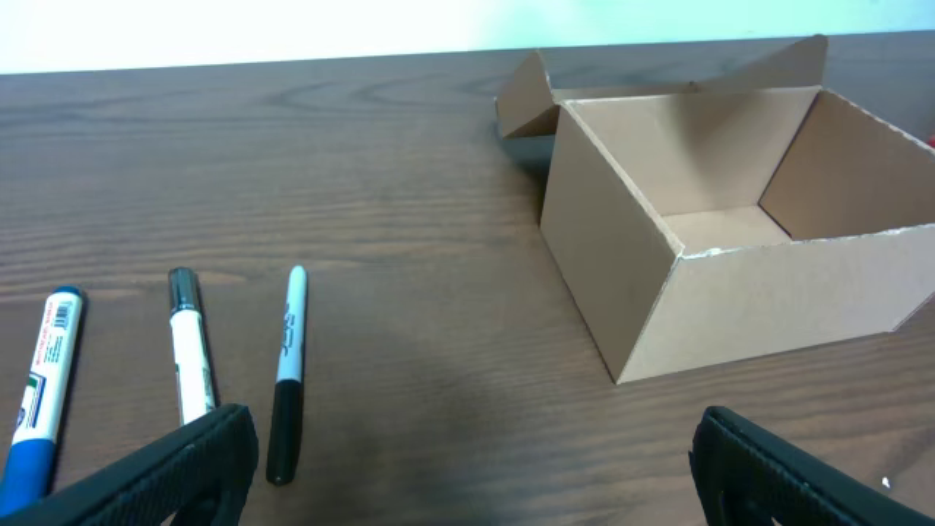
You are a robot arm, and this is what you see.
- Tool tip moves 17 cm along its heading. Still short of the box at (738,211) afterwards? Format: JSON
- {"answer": true}
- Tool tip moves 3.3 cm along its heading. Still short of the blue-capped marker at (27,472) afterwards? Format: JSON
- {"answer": true}
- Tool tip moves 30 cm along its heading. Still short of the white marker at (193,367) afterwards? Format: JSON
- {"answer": false}
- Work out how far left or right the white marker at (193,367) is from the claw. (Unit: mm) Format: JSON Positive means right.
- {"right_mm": -141}
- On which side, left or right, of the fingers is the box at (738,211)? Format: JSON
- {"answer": "right"}
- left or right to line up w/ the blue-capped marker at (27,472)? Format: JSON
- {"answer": "left"}
